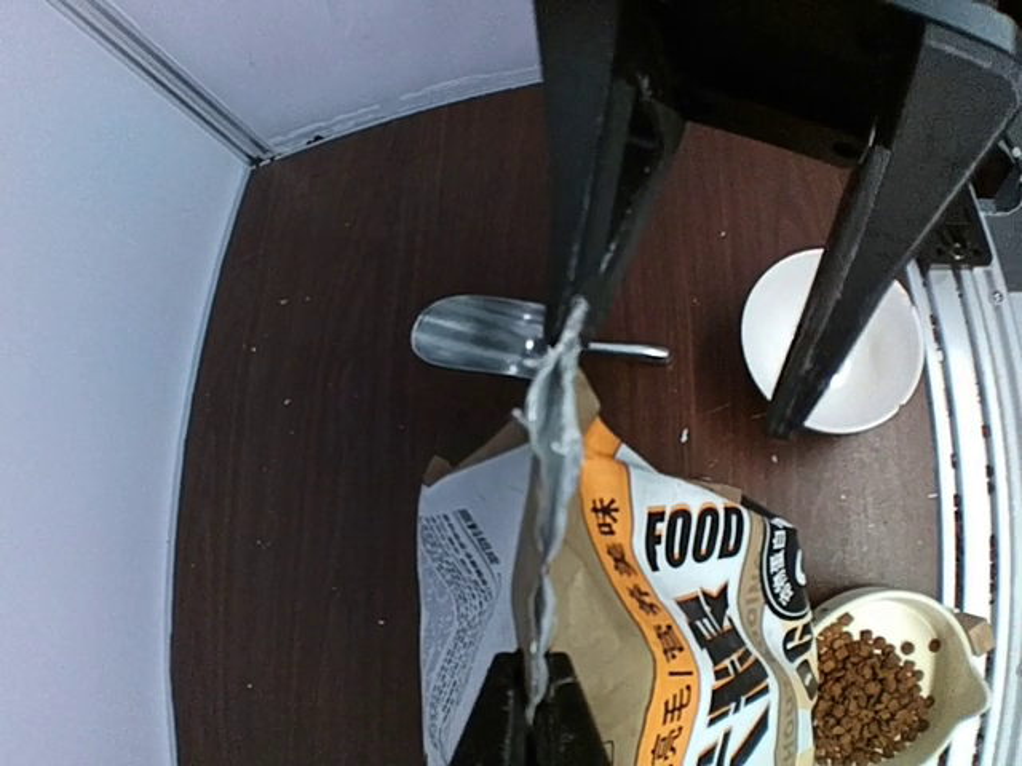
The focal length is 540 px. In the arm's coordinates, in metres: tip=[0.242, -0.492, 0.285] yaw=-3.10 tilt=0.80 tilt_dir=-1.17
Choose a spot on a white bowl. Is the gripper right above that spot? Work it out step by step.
White bowl: pixel (874, 382)
Spot straight below the gripper: (668, 595)
Gap right in the image ≈ 0.148 m
Gap up in the image ≈ 0.123 m
Image right, in the arm's axes = (cos(yaw), sin(yaw)) = (cos(-3.10), sin(-3.10)) = (-0.999, -0.042)
Image up, in the arm's axes = (-sin(yaw), cos(yaw)) = (0.042, -0.999)
Move = gap right × image right + gap up × image up = 0.148 × (-0.999, -0.042) + 0.123 × (0.042, -0.999) = (-0.143, -0.129) m
New position = tip + move = (0.242, -0.492) + (-0.143, -0.129) = (0.099, -0.621) m
Length of the move = √((-0.143)² + (-0.129)²) = 0.193 m
Lined up (within 0.02 m)? 0.193 ≥ 0.02, so no
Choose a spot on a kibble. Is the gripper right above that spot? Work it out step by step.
Kibble: pixel (871, 710)
Spot straight below the gripper: (668, 595)
Gap right in the image ≈ 0.130 m
Gap up in the image ≈ -0.081 m
Image right, in the arm's axes = (cos(yaw), sin(yaw)) = (cos(-3.10), sin(-3.10)) = (-0.999, -0.042)
Image up, in the arm's axes = (-sin(yaw), cos(yaw)) = (0.042, -0.999)
Move = gap right × image right + gap up × image up = 0.130 × (-0.999, -0.042) + (-0.081) × (0.042, -0.999) = (-0.133, 0.075) m
New position = tip + move = (0.242, -0.492) + (-0.133, 0.075) = (0.109, -0.417) m
Length of the move = √((-0.133)² + 0.075²) = 0.153 m
Lined up (within 0.02 m)? 0.153 ≥ 0.02, so no
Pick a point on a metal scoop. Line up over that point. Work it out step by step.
Metal scoop: pixel (470, 334)
Spot straight below the gripper: (668, 595)
Gap right in the image ≈ -0.116 m
Gap up in the image ≈ 0.174 m
Image right, in the arm's axes = (cos(yaw), sin(yaw)) = (cos(-3.10), sin(-3.10)) = (-0.999, -0.042)
Image up, in the arm's axes = (-sin(yaw), cos(yaw)) = (0.042, -0.999)
Move = gap right × image right + gap up × image up = -0.116 × (-0.999, -0.042) + 0.174 × (0.042, -0.999) = (0.123, -0.169) m
New position = tip + move = (0.242, -0.492) + (0.123, -0.169) = (0.365, -0.661) m
Length of the move = √(0.123² + (-0.169)²) = 0.209 m
Lined up to begin with (within 0.02 m)? 0.209 ≥ 0.02, so no
